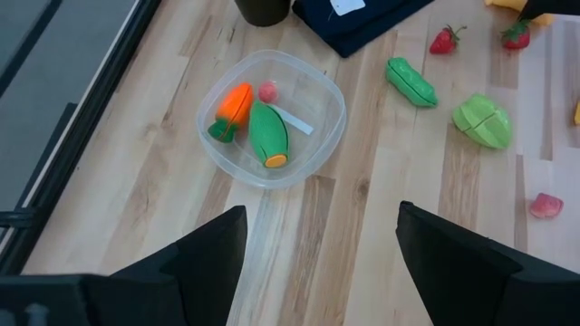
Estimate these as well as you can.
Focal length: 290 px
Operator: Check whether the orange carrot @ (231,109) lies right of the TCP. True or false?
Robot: False
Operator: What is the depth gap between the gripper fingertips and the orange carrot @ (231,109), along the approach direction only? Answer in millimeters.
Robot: 288 mm
